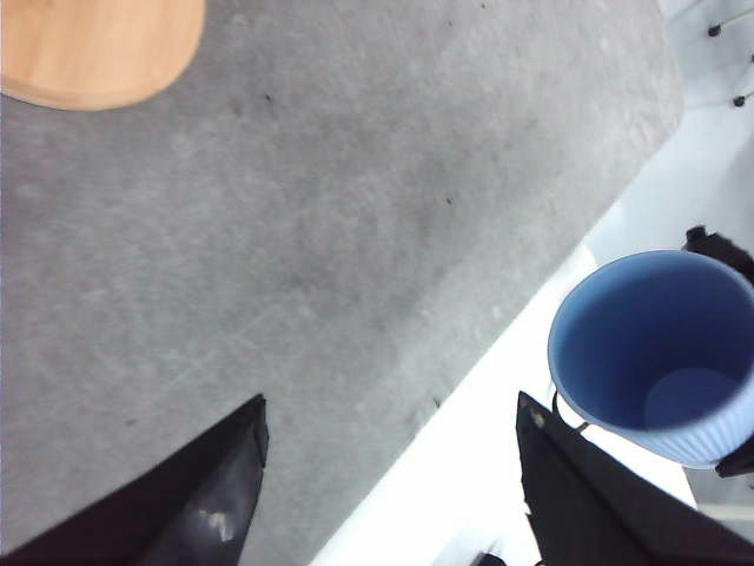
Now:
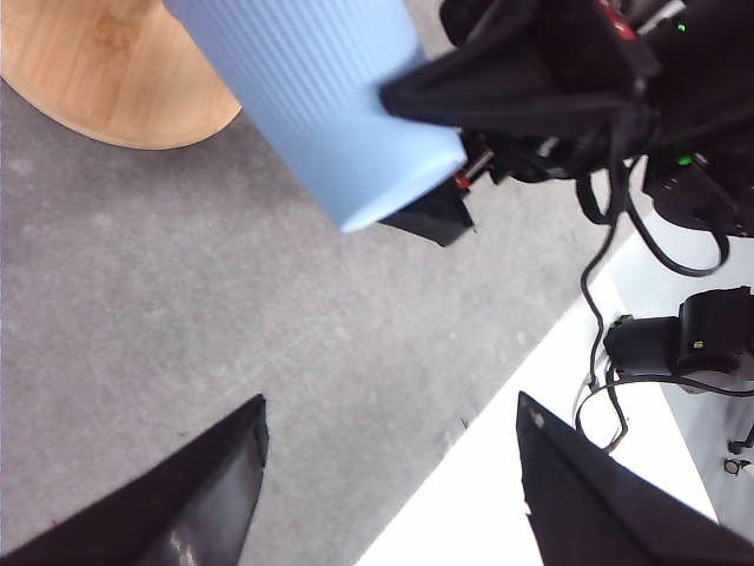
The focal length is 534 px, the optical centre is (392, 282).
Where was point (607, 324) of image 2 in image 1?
hidden
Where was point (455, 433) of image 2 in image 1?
[427, 413]
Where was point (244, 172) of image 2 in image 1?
[191, 137]
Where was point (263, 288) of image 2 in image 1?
[217, 264]
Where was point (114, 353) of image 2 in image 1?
[48, 337]
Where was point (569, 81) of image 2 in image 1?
moved
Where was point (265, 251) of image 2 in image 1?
[219, 225]
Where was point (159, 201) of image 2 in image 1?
[95, 169]
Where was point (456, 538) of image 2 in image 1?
[428, 519]
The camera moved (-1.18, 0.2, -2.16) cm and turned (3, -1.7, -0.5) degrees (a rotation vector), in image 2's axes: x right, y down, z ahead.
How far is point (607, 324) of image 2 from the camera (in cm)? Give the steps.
Match in image 1: hidden, so can't triangulate
Depth by eye ≈ 57.8 cm
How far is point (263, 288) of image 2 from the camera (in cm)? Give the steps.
Match in image 1: (217, 264)
Lens distortion: small
With the camera's turn undone = (217, 264) rotated by (-3, 1.7, 0.5) degrees = (235, 291)
Shift in x = 235 - 263 = -28 px
Pixels from centre = 235 - 392 = -157 px
Depth = (focal length · move right - pixels from centre · move ahead) / shift = (534 · (-1.18) - (-157) · (-2.16)) / (-28) = (-630.12 - 339.12) / (-28) = -969.24 / (-28) = 34.6 cm
